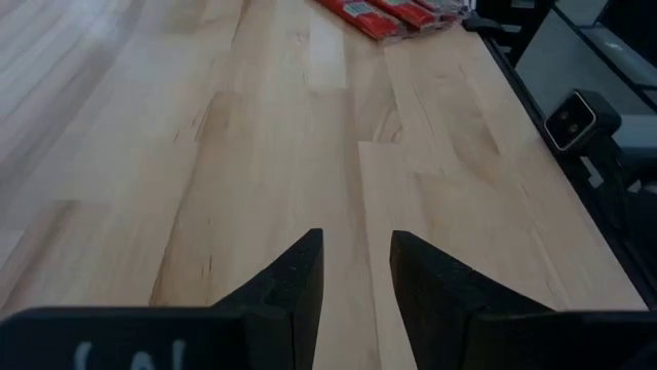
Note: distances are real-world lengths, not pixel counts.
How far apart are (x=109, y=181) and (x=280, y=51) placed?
227 millimetres

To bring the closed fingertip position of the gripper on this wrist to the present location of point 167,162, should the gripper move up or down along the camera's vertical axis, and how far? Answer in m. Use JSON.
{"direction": "up", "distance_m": 0.039}

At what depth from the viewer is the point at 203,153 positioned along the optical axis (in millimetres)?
270

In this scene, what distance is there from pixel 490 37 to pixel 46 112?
0.515 meters

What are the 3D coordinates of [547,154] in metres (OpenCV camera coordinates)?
(0.208, -0.032, 0.317)

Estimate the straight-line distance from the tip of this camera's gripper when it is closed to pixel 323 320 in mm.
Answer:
110

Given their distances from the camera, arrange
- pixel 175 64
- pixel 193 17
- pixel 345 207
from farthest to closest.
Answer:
pixel 193 17
pixel 175 64
pixel 345 207

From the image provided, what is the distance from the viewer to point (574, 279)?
0.236 m

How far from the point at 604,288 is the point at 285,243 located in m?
0.228

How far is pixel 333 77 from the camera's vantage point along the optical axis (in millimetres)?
356

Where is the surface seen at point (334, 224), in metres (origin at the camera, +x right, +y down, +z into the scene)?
(0.003, 0.026, 0.242)

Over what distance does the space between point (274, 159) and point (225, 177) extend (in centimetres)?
4.2

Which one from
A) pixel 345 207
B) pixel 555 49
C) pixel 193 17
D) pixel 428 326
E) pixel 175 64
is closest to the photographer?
pixel 428 326

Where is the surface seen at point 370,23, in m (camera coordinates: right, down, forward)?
(0.049, -0.206, 0.413)

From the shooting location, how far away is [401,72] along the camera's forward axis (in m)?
0.376

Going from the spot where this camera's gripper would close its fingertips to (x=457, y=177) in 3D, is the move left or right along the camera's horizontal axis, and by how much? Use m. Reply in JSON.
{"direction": "right", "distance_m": 0.099}

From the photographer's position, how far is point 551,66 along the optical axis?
203.3cm

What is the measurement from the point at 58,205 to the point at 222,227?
0.374 ft

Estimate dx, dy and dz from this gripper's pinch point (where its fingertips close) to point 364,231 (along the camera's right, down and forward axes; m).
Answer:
(0.015, 0.012, 0.132)

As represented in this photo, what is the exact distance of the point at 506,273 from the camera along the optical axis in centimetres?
23.3

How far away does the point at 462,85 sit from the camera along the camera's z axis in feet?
1.224

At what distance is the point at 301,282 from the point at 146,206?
0.678 feet

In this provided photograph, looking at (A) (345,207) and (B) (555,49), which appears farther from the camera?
(B) (555,49)

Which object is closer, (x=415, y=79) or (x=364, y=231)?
(x=364, y=231)

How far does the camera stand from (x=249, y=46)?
0.377 m

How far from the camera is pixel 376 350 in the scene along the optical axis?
193mm
